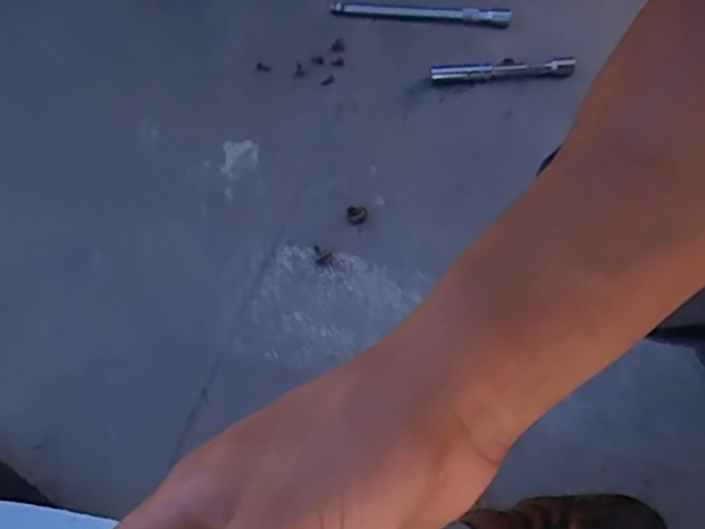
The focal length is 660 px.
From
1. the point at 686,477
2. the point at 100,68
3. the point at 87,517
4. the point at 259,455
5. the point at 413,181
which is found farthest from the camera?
the point at 100,68

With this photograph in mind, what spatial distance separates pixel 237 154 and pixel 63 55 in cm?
27.1

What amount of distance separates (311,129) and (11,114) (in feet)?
1.241

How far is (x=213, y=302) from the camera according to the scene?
67.9 cm

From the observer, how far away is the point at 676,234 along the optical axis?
0.224 meters

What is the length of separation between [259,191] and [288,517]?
623mm

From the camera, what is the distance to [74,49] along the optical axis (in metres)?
0.856

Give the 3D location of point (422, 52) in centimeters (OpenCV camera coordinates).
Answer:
(9.0, -27.1, 84.1)

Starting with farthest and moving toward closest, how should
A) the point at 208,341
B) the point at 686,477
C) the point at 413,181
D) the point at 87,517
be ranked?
1. the point at 413,181
2. the point at 208,341
3. the point at 686,477
4. the point at 87,517

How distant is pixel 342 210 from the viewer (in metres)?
0.736

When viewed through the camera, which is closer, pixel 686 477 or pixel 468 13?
pixel 686 477

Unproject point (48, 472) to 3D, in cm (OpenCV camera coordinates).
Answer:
(-27.0, 18.5, 60.7)

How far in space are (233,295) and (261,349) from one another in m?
0.069

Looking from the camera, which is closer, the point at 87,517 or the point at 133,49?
the point at 87,517

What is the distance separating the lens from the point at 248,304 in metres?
0.683

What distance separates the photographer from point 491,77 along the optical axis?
814 mm

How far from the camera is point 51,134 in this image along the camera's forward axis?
2.816ft

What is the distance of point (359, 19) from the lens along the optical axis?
35.14 inches

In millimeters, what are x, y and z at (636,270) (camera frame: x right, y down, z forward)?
(97, 2, 221)

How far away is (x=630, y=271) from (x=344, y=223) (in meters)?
0.522

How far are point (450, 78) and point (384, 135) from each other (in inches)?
4.68

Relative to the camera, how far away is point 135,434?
2.033 ft

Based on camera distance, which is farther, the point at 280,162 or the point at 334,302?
the point at 280,162
